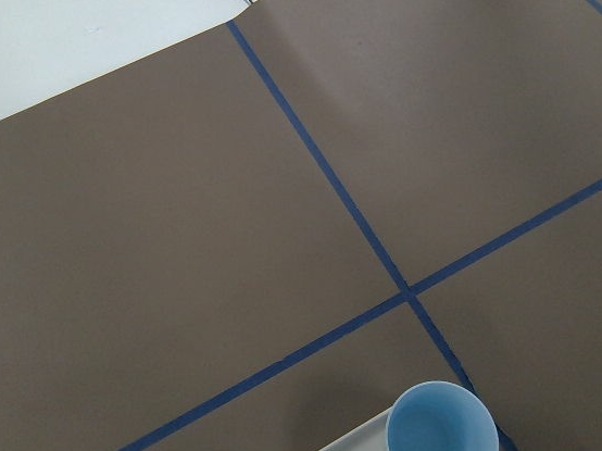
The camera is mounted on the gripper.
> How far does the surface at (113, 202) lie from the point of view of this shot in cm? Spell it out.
Fifty-three centimetres
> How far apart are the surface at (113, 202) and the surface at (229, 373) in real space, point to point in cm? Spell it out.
Twenty-two centimetres
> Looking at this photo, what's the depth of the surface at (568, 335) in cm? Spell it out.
Forty-five centimetres
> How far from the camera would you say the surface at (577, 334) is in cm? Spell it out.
Forty-five centimetres
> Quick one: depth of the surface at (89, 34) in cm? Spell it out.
Seventy-six centimetres
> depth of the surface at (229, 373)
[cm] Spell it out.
Forty-five centimetres
